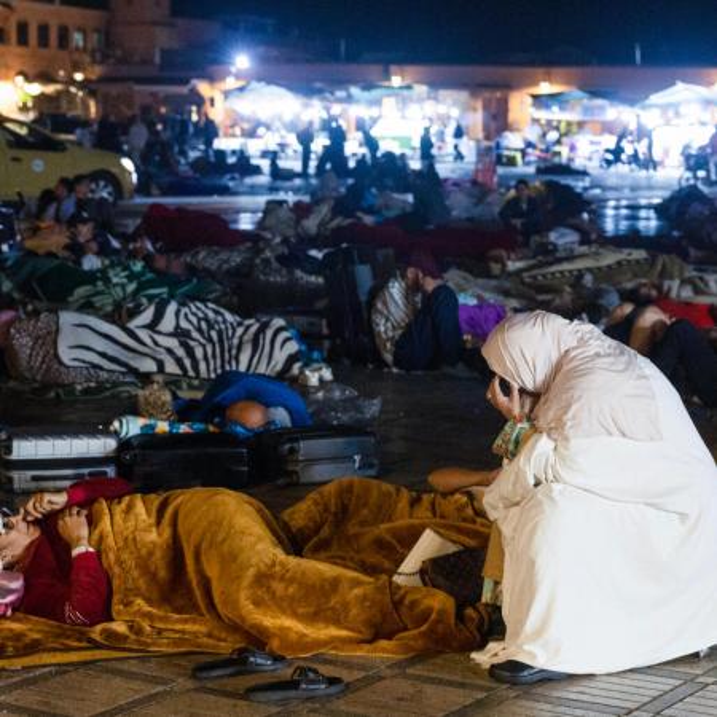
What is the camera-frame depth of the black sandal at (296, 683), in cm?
503.9
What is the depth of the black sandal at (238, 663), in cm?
524.2
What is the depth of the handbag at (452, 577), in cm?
575.0
